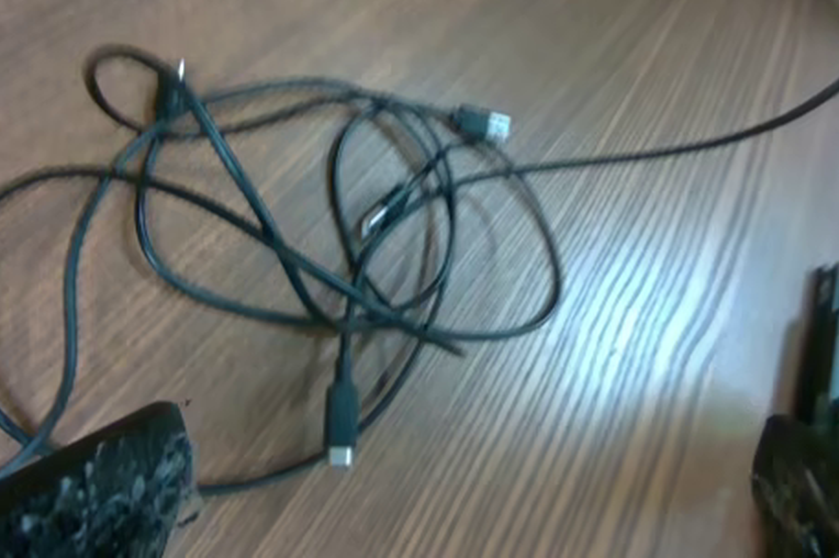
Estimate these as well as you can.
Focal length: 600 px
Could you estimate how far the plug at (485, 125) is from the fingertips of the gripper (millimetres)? 258 mm
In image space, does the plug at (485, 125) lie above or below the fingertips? above
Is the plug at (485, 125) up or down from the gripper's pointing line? down
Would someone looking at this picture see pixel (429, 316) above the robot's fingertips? yes
